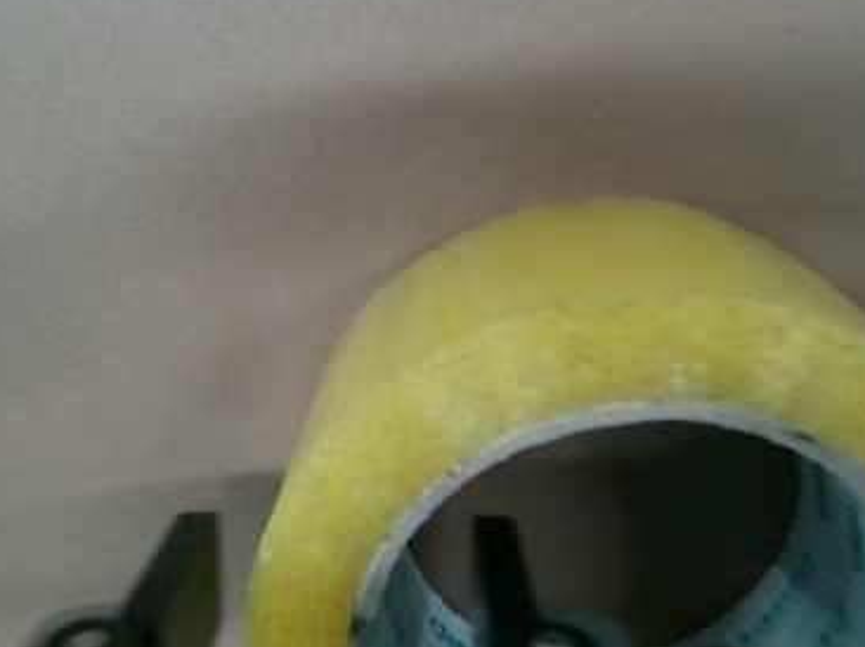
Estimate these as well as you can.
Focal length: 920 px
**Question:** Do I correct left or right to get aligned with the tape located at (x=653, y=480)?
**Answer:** right

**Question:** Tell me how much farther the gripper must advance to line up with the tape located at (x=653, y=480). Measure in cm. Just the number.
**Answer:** 0.6

